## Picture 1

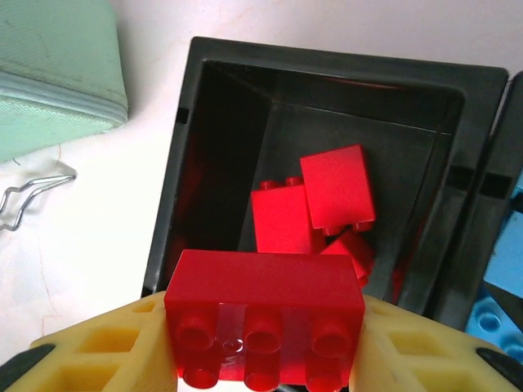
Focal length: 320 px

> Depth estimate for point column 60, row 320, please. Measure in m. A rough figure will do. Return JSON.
{"answer_m": 0.32}
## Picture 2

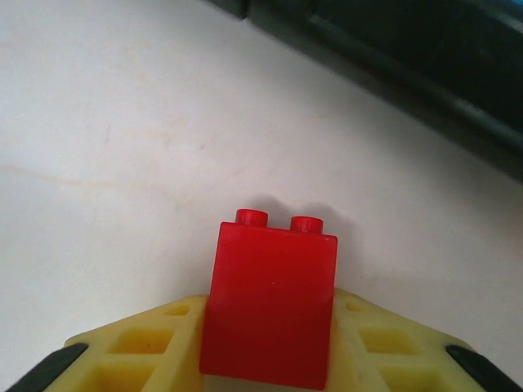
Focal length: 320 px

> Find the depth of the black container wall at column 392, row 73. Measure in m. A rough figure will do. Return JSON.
{"answer_m": 0.08}
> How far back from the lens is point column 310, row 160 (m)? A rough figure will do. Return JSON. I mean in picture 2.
{"answer_m": 0.10}
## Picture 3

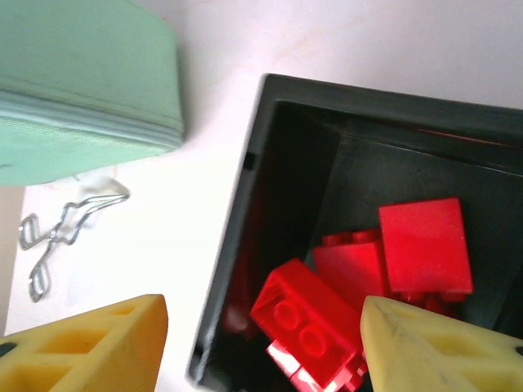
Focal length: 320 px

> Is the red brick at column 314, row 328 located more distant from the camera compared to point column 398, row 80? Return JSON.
{"answer": false}
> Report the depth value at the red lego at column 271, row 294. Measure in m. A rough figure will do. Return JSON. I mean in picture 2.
{"answer_m": 0.08}
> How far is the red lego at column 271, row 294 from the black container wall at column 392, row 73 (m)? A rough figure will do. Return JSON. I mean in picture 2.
{"answer_m": 0.06}
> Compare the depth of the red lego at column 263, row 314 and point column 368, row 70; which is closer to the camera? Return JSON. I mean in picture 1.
{"answer": "red lego at column 263, row 314"}
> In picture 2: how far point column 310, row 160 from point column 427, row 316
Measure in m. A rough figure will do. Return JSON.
{"answer_m": 0.06}
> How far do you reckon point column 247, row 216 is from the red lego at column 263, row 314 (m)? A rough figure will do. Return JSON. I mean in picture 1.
{"answer_m": 0.15}
